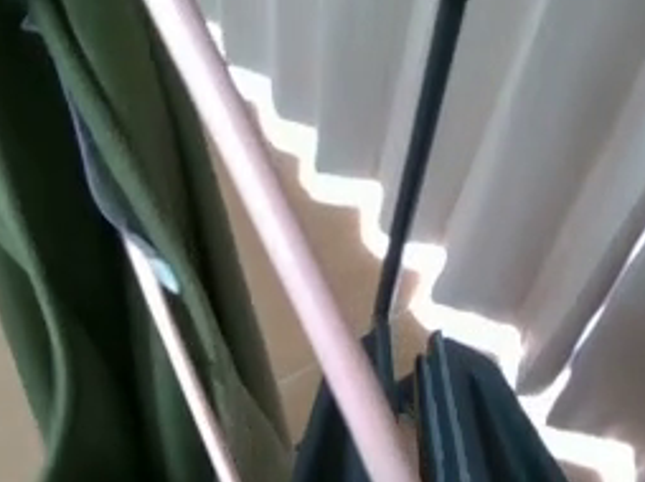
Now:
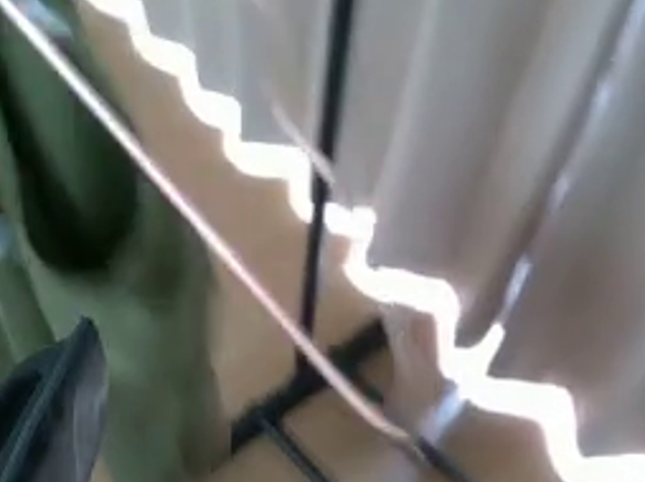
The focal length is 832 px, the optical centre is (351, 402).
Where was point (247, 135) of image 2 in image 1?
[322, 165]
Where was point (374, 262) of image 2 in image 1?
[440, 301]
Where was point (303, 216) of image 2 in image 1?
[374, 246]
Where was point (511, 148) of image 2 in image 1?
[592, 200]
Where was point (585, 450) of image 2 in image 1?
out of view
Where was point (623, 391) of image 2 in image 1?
out of view
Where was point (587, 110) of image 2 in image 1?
out of view
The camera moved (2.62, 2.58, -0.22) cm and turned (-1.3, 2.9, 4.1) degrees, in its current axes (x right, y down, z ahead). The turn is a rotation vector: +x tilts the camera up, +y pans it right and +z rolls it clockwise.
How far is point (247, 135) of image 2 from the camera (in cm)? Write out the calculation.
Match in image 1: (322, 165)
Lens distortion: small
Without the rotation = (322, 165) rotated by (1.3, -2.9, -4.1) degrees = (262, 148)
Parallax in x = 262 - 247 = 15 px
Pixels from centre = 262 - 351 = -89 px
Depth = (focal length × move right - pixels from centre × move ahead) / parallax = (832 × 2.62 - (-89) × (-0.22)) / 15 = (2179.84 - 19.58) / 15 = 2160.26 / 15 = 144.0 cm
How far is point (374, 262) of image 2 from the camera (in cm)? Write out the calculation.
Match in image 1: (440, 301)
Lens distortion: small
Without the rotation = (440, 301) rotated by (1.3, -2.9, -4.1) degrees = (390, 278)
Parallax in x = 390 - 374 = 16 px
Pixels from centre = 390 - 351 = 39 px
Depth = (focal length × move right - pixels from centre × move ahead) / parallax = (832 × 2.62 - 39 × (-0.22)) / 16 = (2179.84 - (-8.58)) / 16 = 2188.42 / 16 = 136.8 cm
